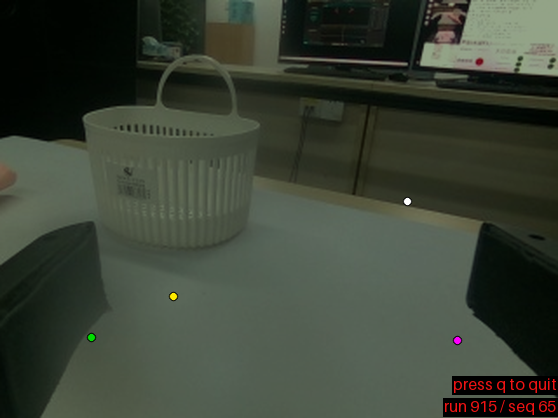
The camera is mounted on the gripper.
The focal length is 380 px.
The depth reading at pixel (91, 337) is 220 mm.
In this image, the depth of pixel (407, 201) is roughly 1547 mm.
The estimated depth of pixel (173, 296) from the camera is 263 mm.
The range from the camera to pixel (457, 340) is 251 mm.
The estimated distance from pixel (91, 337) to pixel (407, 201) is 1467 mm.
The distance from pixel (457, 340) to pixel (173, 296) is 190 mm.
